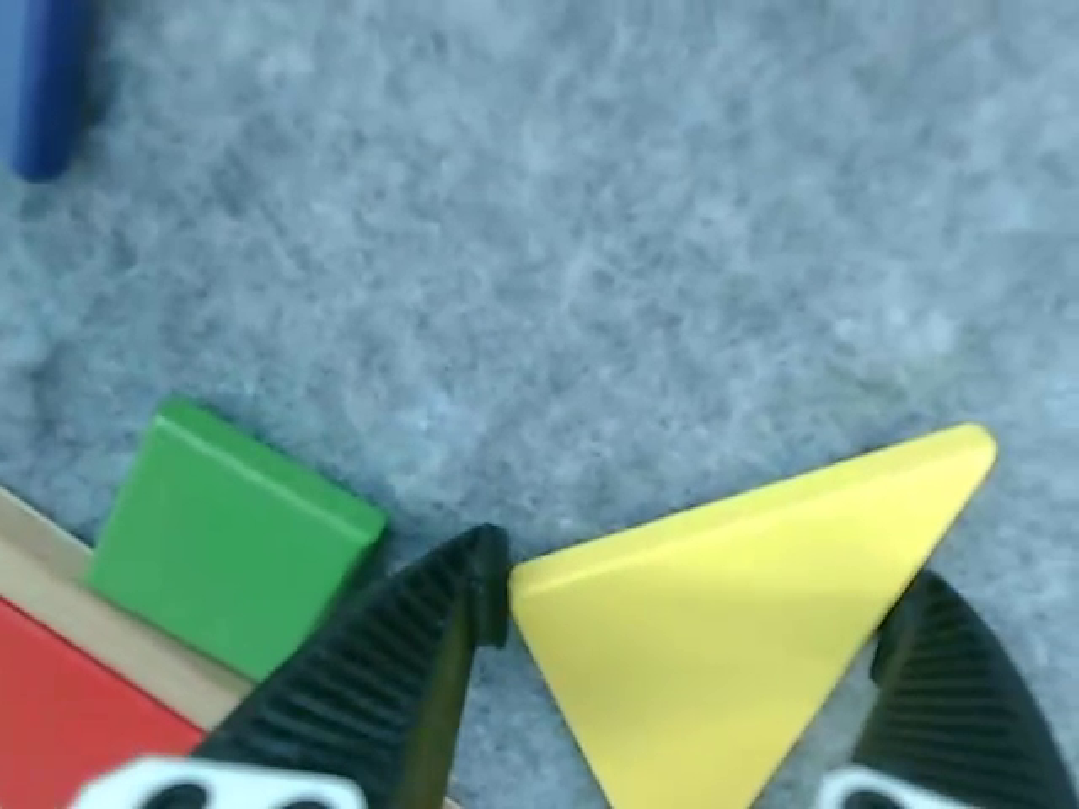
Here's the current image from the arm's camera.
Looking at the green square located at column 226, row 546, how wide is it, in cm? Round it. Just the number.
3
